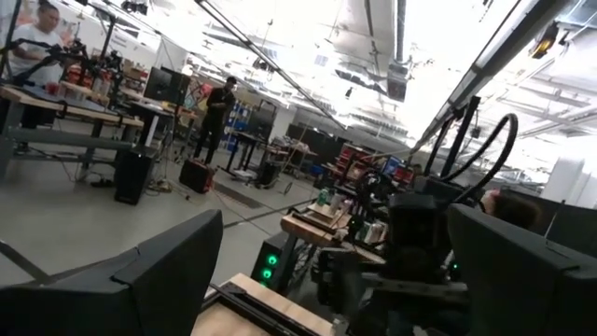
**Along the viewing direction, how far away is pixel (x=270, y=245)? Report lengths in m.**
2.31 m.

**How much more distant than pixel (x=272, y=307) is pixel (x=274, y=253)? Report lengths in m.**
1.43 m.

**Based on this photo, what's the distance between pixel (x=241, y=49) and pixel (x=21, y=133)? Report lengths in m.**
3.85 m.

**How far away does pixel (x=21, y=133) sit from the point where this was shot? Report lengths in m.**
2.61 m.

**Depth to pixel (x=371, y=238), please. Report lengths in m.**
1.90 m.

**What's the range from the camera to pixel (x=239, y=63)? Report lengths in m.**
5.71 m.

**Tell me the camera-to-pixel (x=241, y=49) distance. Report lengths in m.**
5.66 m.

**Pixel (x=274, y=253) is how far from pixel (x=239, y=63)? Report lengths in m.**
4.44 m.

